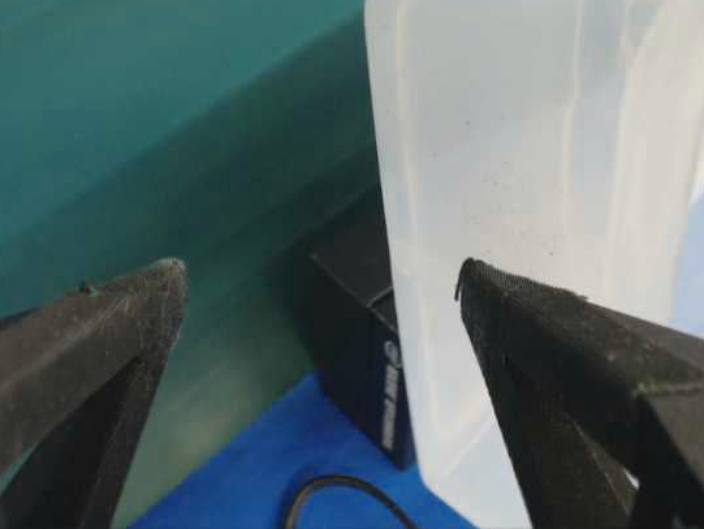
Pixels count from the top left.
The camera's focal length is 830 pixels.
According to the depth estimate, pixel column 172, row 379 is 338 millimeters from the camera.
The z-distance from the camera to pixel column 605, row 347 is 111 millimeters.
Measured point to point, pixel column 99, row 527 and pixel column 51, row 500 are 8 millimeters apart.
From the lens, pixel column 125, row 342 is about 130 millimeters away.
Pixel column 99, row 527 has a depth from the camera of 125 millimeters.
